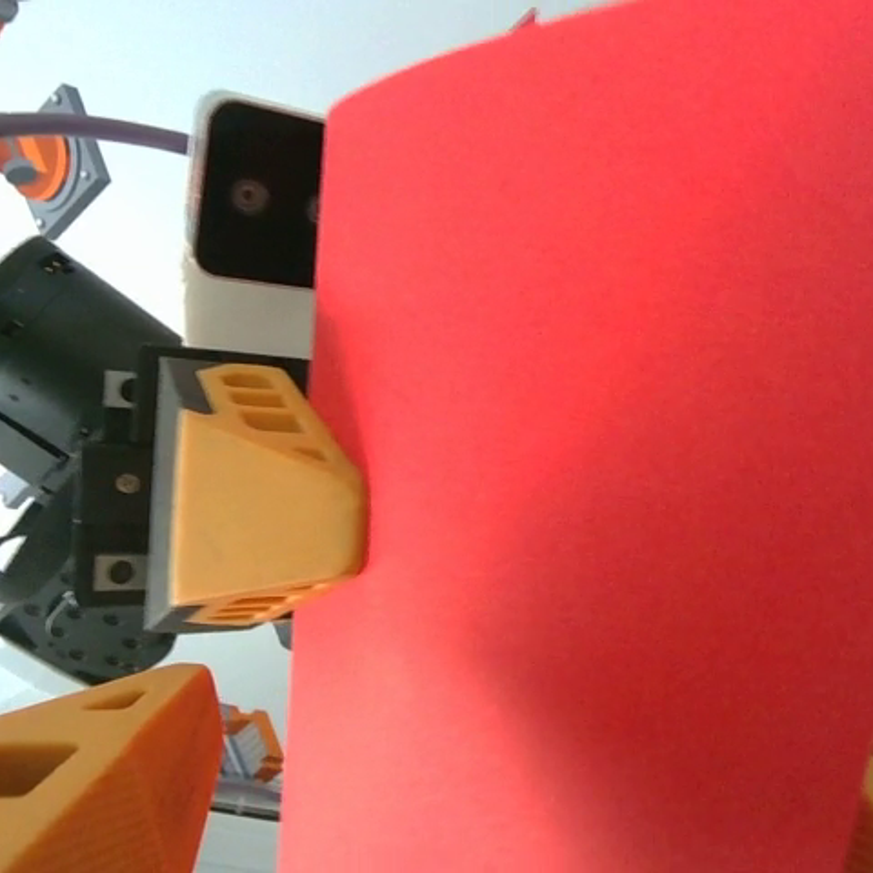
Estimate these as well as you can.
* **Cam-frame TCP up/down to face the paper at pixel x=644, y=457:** Up.
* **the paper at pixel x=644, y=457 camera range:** 0.067 m.
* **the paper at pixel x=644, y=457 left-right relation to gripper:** Right.
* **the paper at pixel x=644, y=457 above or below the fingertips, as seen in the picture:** Above.
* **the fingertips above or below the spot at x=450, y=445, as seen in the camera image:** Below.
